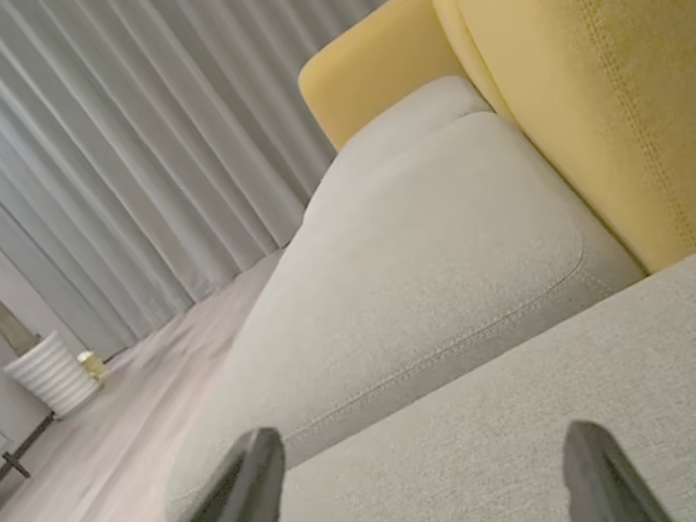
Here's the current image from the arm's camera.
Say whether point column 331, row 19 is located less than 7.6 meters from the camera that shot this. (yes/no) Yes.
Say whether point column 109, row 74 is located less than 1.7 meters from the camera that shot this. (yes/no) No.
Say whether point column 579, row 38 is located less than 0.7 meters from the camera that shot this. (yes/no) Yes.
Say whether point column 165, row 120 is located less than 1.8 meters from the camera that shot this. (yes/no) No.
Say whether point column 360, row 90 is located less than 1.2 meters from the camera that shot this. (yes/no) No.
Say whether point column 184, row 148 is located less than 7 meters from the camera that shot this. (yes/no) Yes.
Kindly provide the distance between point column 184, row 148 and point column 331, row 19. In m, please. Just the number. 1.03
